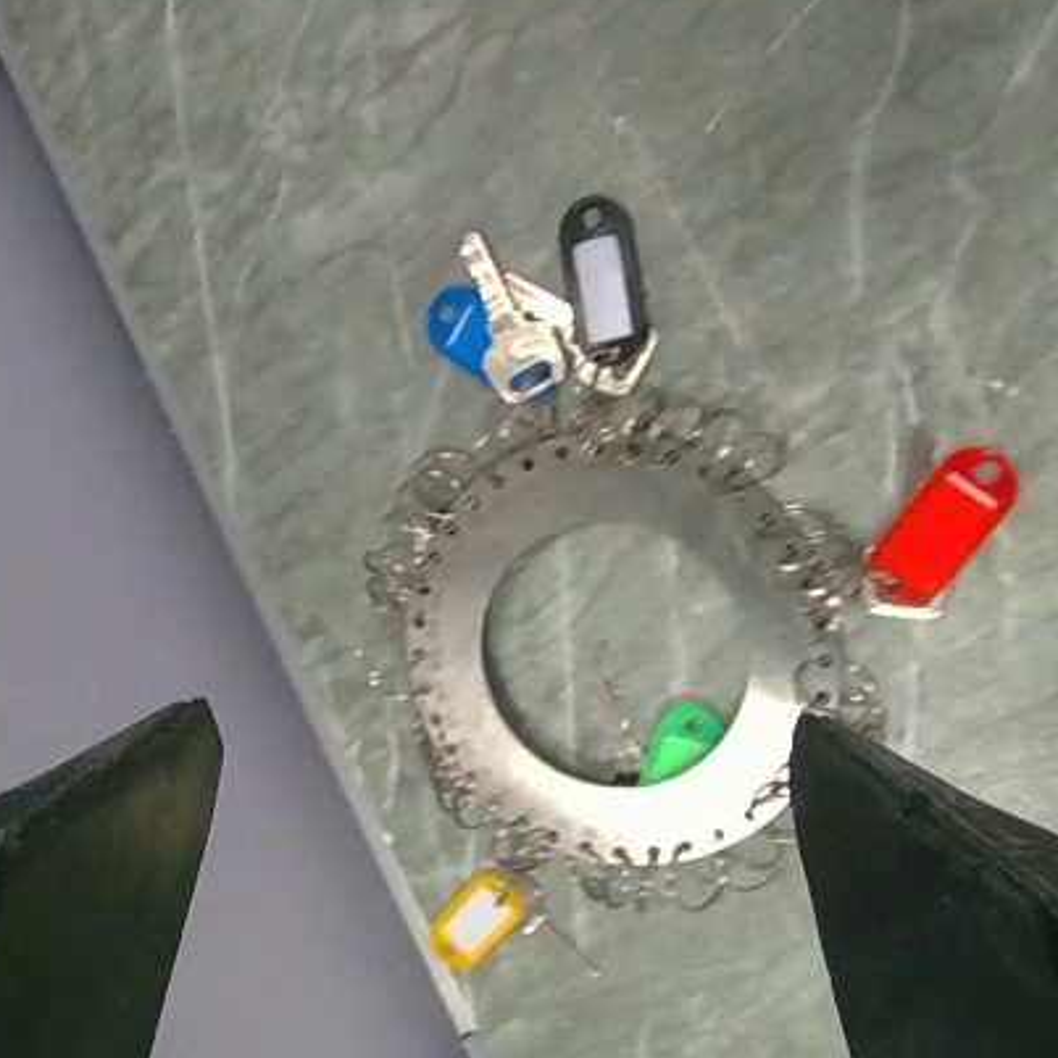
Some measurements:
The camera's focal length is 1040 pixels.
Q1. Would the gripper, opening to 4 centimeters, be wide enough for the yellow tag @ (480, 914)? Return a boolean.
A1. True

Q2. How must the yellow tag @ (480, 914) translate in the camera frame (left/right, up/down, forward/back) to arrive where the red tag @ (967, 498) is?
A2. 13 centimeters right; 14 centimeters up; 10 centimeters back

Q3. Is the red tag @ (967, 498) too wide to fit in a gripper that opens to 4 centimeters? Return a boolean.
A3. False

